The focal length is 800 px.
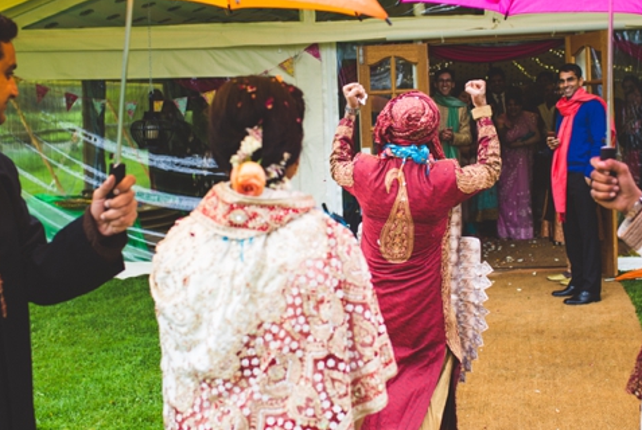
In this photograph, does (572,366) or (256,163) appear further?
(572,366)

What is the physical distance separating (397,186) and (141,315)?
3.97 meters

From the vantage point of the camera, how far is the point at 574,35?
770cm

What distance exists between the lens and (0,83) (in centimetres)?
232

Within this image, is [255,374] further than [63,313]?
No

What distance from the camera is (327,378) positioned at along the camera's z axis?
6.53 feet

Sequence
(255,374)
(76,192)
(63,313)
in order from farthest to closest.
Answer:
(76,192)
(63,313)
(255,374)

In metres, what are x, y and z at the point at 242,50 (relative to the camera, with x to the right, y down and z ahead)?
(-0.78, -1.65, 7.96)

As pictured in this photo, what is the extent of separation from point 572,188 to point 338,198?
237 centimetres

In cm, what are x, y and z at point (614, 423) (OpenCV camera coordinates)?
(161, 115, 434)

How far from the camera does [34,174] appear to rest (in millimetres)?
8419

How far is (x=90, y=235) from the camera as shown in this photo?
7.81ft

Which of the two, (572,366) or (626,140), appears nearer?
(572,366)

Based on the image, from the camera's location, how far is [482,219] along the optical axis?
9924 mm

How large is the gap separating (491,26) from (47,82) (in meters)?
4.48

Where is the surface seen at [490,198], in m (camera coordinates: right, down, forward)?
(2.12, -0.21, 9.85)

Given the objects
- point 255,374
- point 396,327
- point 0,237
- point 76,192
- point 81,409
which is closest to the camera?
point 255,374

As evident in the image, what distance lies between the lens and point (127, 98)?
829 cm

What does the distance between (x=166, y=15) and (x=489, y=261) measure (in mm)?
4223

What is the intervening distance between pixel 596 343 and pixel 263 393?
4333 mm

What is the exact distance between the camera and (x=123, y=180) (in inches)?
90.3

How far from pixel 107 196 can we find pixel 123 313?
4.90 metres

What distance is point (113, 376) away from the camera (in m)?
5.40
